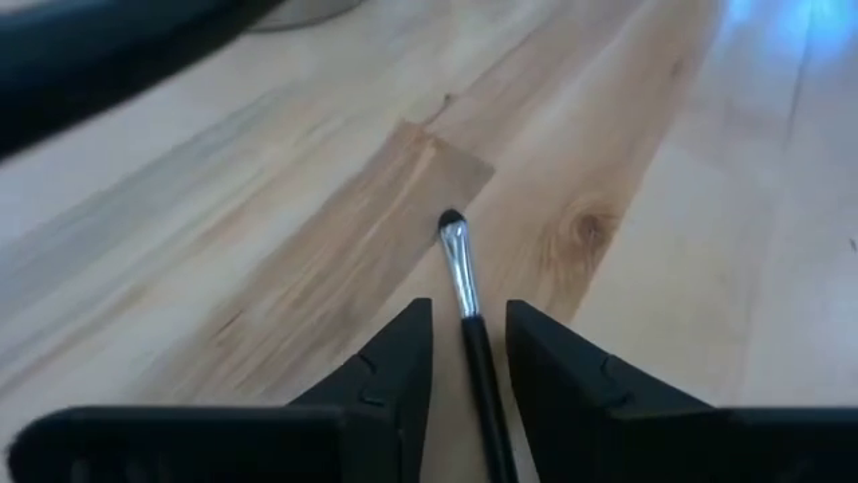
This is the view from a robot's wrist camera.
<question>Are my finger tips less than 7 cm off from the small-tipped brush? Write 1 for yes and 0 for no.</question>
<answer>1</answer>
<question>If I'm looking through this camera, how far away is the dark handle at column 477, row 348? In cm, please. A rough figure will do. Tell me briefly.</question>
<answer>Maybe 11 cm.</answer>
